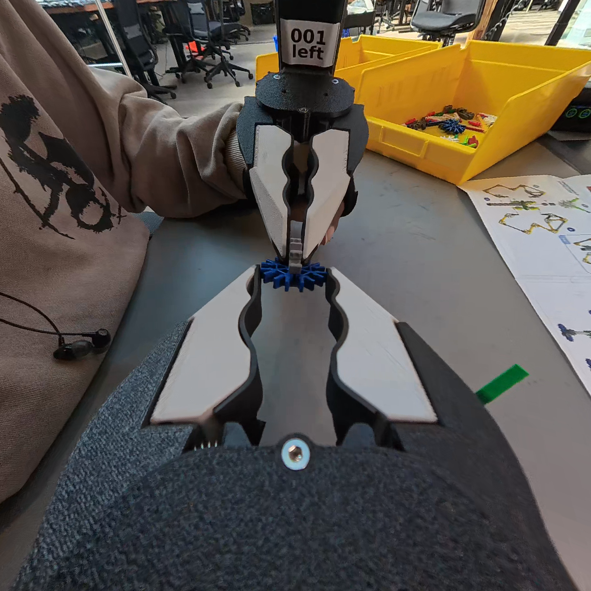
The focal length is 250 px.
Operator: Would you say the surface at <318, 173> sits under 220 mm away from the camera? Write 1 for yes and 0 for no.
Robot: 1
Operator: How far away from the viewer does the surface at <325, 140> sit?
Robot: 168 mm
Operator: At what distance from the camera does the surface at <173, 320> appear?
Robot: 233 mm
Operator: Which is the closer of the two, the surface at <259, 50> or the surface at <85, 284>?
Robot: the surface at <85, 284>
Operator: depth from camera for the surface at <84, 181>
Robot: 248 mm
Operator: I'd like the distance from the camera to the surface at <214, 274>.
Robot: 268 mm
